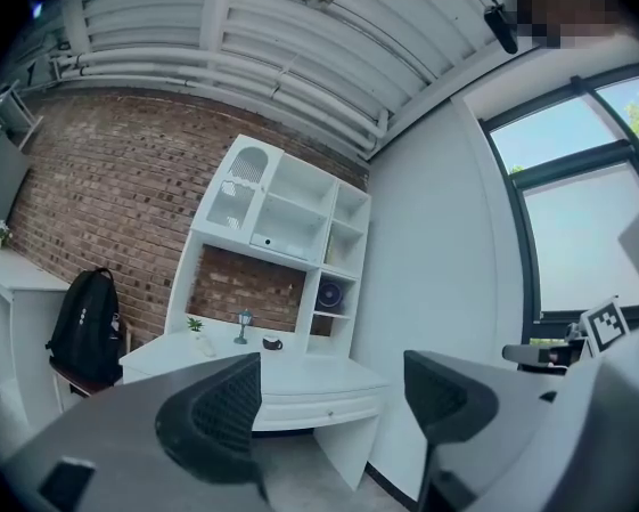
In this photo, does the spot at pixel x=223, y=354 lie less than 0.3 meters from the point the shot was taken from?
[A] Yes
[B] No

B

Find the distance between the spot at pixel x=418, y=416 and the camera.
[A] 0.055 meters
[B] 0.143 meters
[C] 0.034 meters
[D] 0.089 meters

A

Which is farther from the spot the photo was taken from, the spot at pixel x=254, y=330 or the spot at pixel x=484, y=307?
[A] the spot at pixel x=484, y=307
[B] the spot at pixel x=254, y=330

B

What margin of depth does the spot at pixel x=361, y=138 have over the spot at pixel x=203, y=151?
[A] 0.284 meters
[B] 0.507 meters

A

